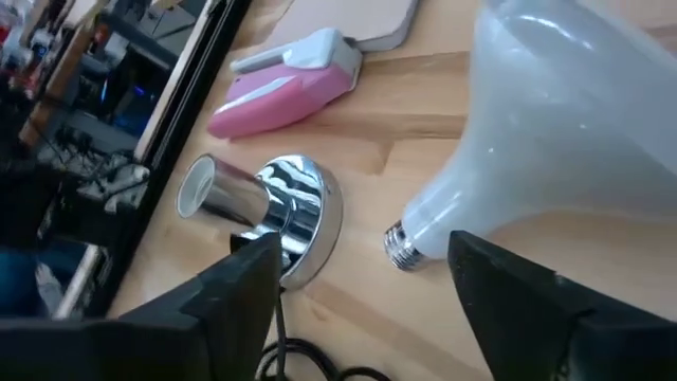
**Question:** If the shiny silver socket at (x=273, y=211) slid a bit rightward in the camera's view, would the room between it and the gripper become smaller or larger?
**Answer:** smaller

**Question:** To make the white lightbulb at (x=551, y=138) bump the shiny silver socket at (x=273, y=211) by a sideways shove, should the shove go leftward or rightward, as the camera sees it?
**Answer:** leftward

**Question:** Suppose the image is mirrored top-to-bottom; is the shiny silver socket at (x=273, y=211) then positioned higher in it than the white lightbulb at (x=551, y=138)?
**Answer:** yes

**Question:** Poking the white lightbulb at (x=551, y=138) so it moves toward the image's vertical centre line: left or right side?
**Answer:** right

